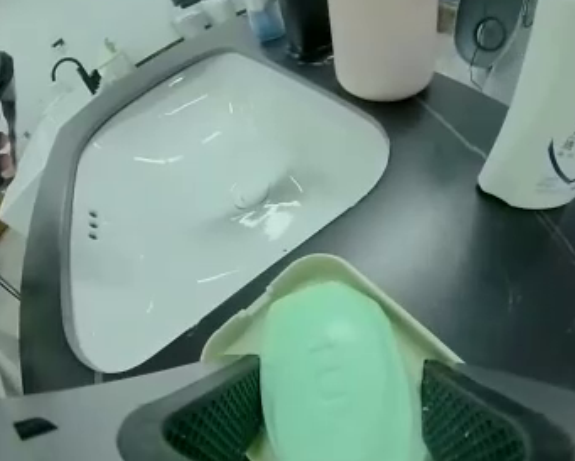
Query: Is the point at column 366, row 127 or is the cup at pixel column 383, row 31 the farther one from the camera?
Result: The point at column 366, row 127.
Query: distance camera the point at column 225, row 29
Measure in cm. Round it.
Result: 48cm.
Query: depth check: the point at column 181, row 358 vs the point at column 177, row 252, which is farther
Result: The point at column 177, row 252.
